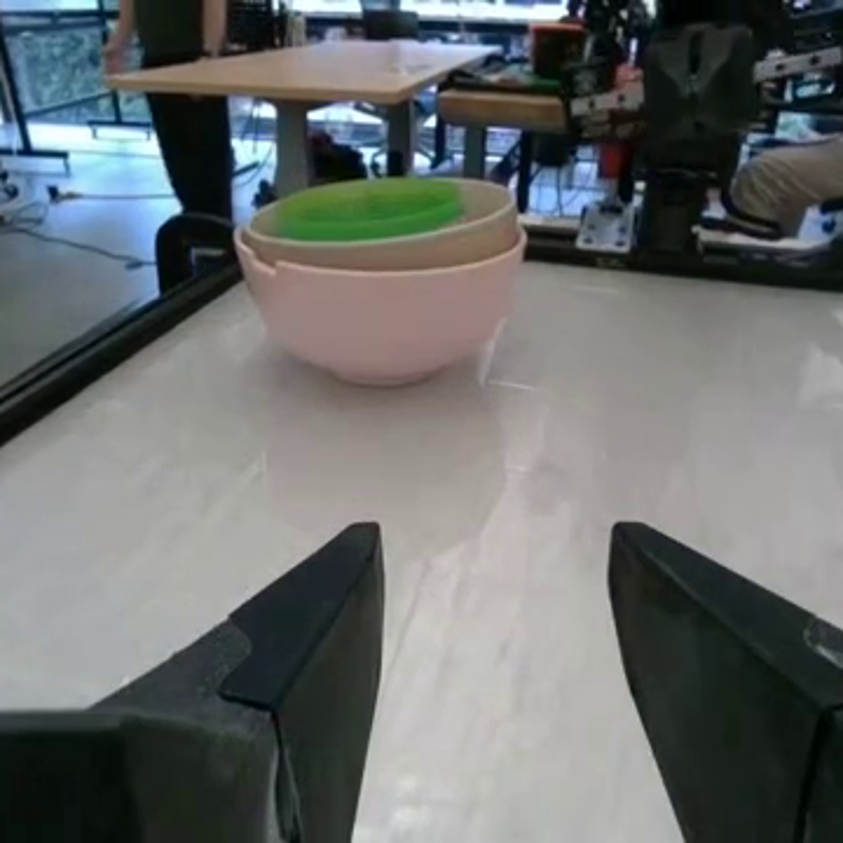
Expressed in the hand's own frame, the displacement to the bright green bowl seen at x=357, y=211 is 0.059 metres to the left, 0.017 metres up and 0.444 metres forward.
